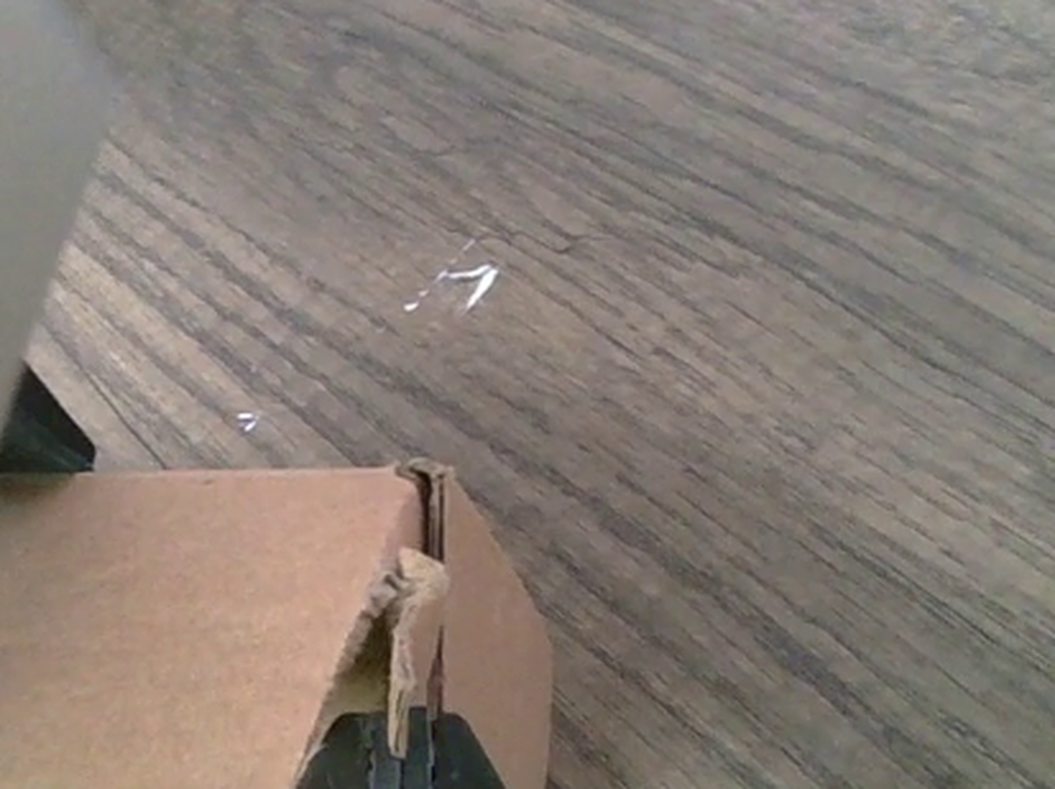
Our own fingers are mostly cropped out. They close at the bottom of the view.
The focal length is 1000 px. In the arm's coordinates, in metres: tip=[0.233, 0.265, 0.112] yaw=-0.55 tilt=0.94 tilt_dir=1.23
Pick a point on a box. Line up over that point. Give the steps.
Box: pixel (157, 637)
Where the gripper would land: (397, 773)
Offset right in the picture ≈ -0.023 m
Offset up in the picture ≈ 0.013 m
Picture right, in the arm's axes = (cos(yaw), sin(yaw)) = (cos(-0.55), sin(-0.55)) = (0.853, -0.523)
Picture up, in the arm's axes = (-sin(yaw), cos(yaw)) = (0.523, 0.853)
Move = offset right × picture right + offset up × picture up = -0.023 × (0.853, -0.523) + 0.013 × (0.523, 0.853) = (-0.013, 0.023) m
Goal = tip + move = (0.233, 0.265) + (-0.013, 0.023) = (0.220, 0.288) m
Distance to move = √((-0.013)² + 0.023²) = 0.026 m
Lined up before the move (within 0.02 m)? 0.026 ≥ 0.02, so no
